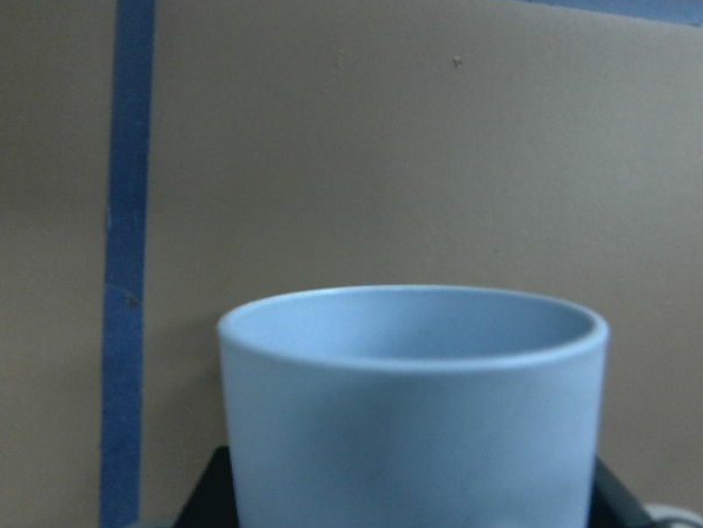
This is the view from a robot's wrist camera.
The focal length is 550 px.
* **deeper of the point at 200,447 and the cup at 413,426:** the point at 200,447
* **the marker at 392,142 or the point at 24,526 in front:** not in this picture
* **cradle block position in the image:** no cradle block visible
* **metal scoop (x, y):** no metal scoop in view
